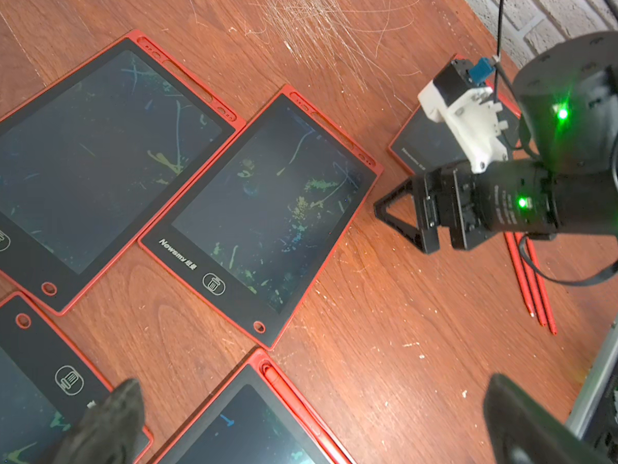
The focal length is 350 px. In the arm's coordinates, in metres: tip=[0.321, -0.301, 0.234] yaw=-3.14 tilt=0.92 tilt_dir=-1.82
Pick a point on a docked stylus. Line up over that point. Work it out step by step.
Docked stylus: at (307, 421)
Where the gripper would land: (233, 363)
Offset right in the image: about 0.064 m
Offset up in the image: about -0.042 m
Image right, in the arm's axes = (cos(yaw), sin(yaw)) = (cos(-3.14), sin(-3.14)) = (-1.000, -0.002)
Image up, in the arm's axes = (-sin(yaw), cos(yaw)) = (0.002, -1.000)
Move = offset right * image right + offset up * image up = 0.064 * (-1.000, -0.002) + (-0.042) * (0.002, -1.000) = (-0.064, 0.042) m
Target = tip + move = (0.321, -0.301) + (-0.064, 0.042) = (0.257, -0.259) m
Distance to move = sqrt((-0.064)^2 + 0.042^2) = 0.077 m
Already lined up (within 0.02 m)? 0.077 >= 0.02, so no
